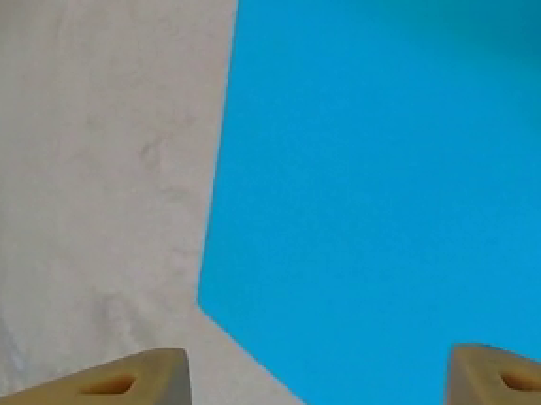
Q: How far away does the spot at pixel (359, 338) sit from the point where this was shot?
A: 17.5 centimetres
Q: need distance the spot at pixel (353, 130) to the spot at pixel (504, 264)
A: 4.2 centimetres
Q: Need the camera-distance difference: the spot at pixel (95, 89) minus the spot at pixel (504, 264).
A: 7.5 centimetres
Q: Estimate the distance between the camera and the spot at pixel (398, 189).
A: 15.8 centimetres
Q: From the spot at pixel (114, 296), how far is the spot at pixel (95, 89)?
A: 6.5 centimetres
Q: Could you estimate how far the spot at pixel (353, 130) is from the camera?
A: 16.2 centimetres
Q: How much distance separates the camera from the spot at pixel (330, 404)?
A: 18.5 centimetres
